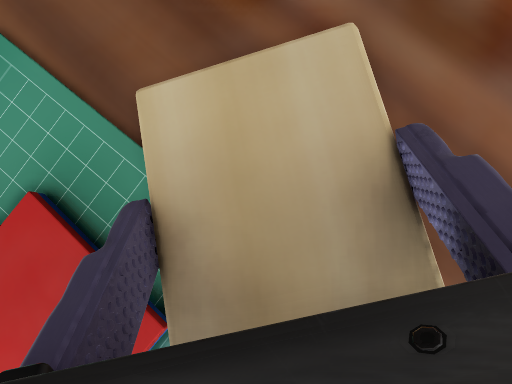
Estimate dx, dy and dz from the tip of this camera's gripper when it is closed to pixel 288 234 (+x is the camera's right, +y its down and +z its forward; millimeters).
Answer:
(5, 16, -14)

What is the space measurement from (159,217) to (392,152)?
83 mm

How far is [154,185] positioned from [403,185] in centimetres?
8.7

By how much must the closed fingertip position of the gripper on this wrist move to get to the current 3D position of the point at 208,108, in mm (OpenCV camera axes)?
(-24, -30, 5)

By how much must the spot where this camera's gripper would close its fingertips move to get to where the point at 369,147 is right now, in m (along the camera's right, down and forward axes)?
(0.032, -0.013, -0.012)

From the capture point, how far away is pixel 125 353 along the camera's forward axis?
0.374ft

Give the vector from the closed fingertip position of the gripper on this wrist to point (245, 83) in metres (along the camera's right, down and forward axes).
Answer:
(-0.010, -0.039, 0.004)

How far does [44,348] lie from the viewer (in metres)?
0.10

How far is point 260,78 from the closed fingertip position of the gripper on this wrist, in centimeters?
4.1

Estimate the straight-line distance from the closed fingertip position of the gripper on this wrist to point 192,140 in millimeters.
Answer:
34

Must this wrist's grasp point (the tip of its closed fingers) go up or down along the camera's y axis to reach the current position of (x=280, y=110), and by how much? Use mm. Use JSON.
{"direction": "up", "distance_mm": 28}

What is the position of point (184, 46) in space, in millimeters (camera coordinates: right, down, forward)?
(-40, -82, 236)

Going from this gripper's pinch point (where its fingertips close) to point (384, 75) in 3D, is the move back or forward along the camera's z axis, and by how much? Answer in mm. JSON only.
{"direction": "forward", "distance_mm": 60}

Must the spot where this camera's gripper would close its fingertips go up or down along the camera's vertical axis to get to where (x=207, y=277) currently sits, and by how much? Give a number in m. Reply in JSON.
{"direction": "down", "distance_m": 0.030}

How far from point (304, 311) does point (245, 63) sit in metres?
0.09

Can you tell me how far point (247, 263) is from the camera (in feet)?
0.46

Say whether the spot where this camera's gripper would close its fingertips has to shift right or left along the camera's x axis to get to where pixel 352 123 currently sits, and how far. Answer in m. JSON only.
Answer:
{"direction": "right", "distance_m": 0.027}

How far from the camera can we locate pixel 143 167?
22.9 centimetres

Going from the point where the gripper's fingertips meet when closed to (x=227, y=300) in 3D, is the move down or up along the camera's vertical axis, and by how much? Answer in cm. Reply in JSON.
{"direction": "down", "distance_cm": 3.7}

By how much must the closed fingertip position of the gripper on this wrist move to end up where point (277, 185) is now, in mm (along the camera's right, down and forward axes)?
(1, -1, -9)
